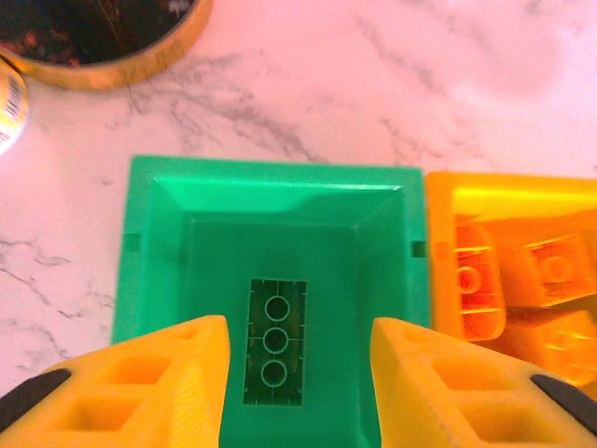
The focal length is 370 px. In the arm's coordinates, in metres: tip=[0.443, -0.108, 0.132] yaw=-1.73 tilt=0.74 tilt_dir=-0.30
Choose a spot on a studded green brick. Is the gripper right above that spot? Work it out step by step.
Studded green brick: at (275, 341)
Where the gripper would land: (277, 319)
Gap right in the image ≈ -0.001 m
Gap up in the image ≈ -0.011 m
Image right, in the arm's axes = (cos(yaw), sin(yaw)) = (cos(-1.73), sin(-1.73)) = (-0.159, -0.987)
Image up, in the arm's axes = (-sin(yaw), cos(yaw)) = (0.987, -0.159)
Move = gap right × image right + gap up × image up = -0.001 × (-0.159, -0.987) + (-0.011) × (0.987, -0.159) = (-0.011, 0.003) m
New position = tip + move = (0.443, -0.108) + (-0.011, 0.003) = (0.432, -0.105) m
Length of the move = √((-0.011)² + 0.003²) = 0.011 m
Lined up (within 0.02 m)? 0.011 < 0.02, so yes
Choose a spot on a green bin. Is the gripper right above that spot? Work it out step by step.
Green bin: at (270, 168)
Where the gripper would land: (277, 319)
Gap right in the image ≈ -0.008 m
Gap up in the image ≈ 0.062 m
Image right, in the arm's axes = (cos(yaw), sin(yaw)) = (cos(-1.73), sin(-1.73)) = (-0.159, -0.987)
Image up, in the arm's axes = (-sin(yaw), cos(yaw)) = (0.987, -0.159)
Move = gap right × image right + gap up × image up = -0.008 × (-0.159, -0.987) + 0.062 × (0.987, -0.159) = (0.062, -0.002) m
New position = tip + move = (0.443, -0.108) + (0.062, -0.002) = (0.505, -0.110) m
Length of the move = √(0.062² + (-0.002)²) = 0.062 m
Lined up (within 0.02 m)? 0.062 ≥ 0.02, so no
